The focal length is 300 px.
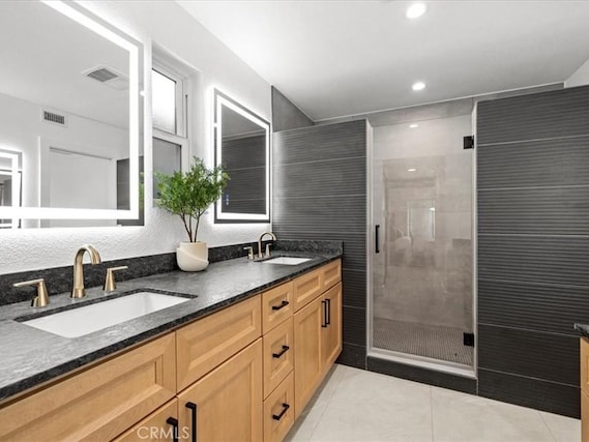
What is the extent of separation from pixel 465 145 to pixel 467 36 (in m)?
0.73

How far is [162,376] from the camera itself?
31.8 inches

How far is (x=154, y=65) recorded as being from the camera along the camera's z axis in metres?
1.70

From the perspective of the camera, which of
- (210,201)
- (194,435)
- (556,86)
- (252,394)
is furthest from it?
(556,86)

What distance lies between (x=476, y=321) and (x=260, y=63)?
98.2 inches

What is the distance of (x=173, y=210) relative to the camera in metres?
1.60

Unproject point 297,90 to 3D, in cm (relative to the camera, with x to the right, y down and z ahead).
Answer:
(3, -127, 293)

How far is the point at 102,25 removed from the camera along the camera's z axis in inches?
52.4

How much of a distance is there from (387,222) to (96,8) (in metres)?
2.71

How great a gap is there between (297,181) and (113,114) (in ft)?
5.02

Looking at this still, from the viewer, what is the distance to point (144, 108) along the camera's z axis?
1515mm

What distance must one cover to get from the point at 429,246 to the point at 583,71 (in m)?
1.85

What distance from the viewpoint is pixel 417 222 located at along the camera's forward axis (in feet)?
9.88

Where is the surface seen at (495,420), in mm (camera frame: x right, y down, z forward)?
(1188, 1182, 1807)

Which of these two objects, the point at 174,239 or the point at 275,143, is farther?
the point at 275,143

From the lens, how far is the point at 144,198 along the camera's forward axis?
1521 millimetres

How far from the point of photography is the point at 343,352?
2454mm

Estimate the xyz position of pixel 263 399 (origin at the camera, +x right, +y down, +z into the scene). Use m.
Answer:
(-0.13, 0.76, 1.29)

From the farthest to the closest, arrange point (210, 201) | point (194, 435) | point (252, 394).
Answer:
1. point (210, 201)
2. point (252, 394)
3. point (194, 435)

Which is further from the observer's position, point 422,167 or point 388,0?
point 422,167

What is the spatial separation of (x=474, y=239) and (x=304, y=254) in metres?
1.23

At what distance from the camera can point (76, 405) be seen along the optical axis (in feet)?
2.02

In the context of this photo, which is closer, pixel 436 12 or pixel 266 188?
pixel 436 12
